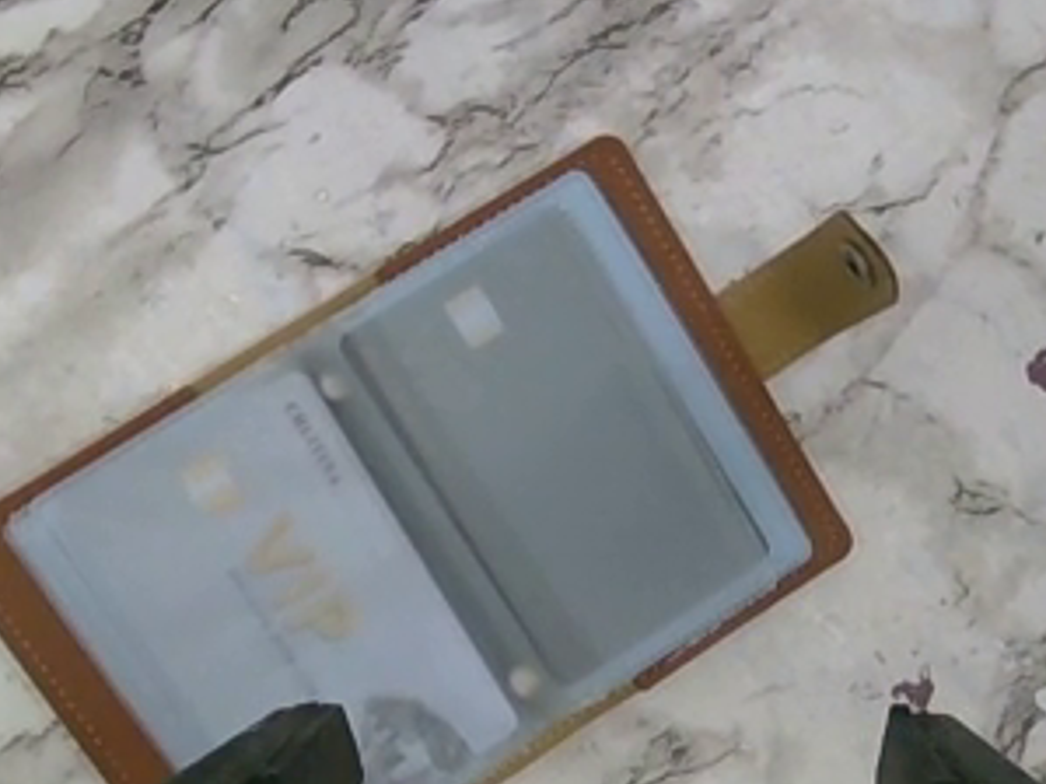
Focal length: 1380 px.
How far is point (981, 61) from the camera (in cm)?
30.5
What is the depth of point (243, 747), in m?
0.13
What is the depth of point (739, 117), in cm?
29.6
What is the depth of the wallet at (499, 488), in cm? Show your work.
Actual size ≈ 18.6 cm
Endpoints: (84, 744), (883, 253)
Size in pixels = √((883 − 84)² + (744 − 253)²) = 938 px
Distance = focal length × actual size / size in pixels = 1380 × 18.6 / 938 = 27.4 cm
